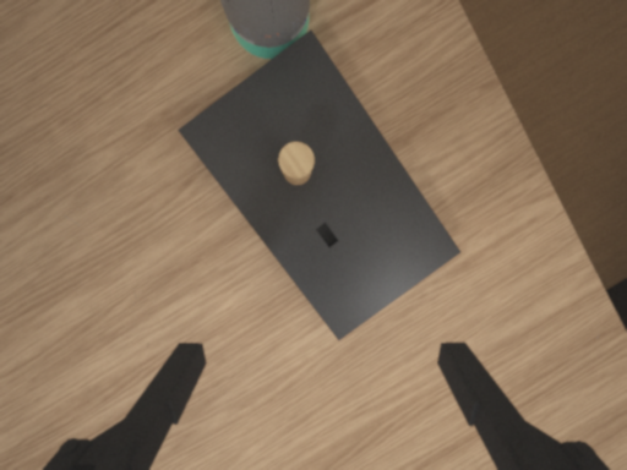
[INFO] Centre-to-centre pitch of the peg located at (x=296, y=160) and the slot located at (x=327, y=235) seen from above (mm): 48
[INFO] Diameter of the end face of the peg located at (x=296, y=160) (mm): 18
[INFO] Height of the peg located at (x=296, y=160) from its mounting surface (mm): 43
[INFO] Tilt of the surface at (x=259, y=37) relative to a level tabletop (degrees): 90
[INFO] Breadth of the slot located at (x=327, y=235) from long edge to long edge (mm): 8
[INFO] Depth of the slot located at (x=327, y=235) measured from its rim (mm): 16
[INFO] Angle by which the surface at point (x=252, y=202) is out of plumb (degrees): 90
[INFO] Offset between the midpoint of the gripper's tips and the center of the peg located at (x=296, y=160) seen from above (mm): 92
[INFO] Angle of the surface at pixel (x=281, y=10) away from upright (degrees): 0
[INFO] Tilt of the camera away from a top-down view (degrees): 6
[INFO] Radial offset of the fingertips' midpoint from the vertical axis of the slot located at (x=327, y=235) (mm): 49
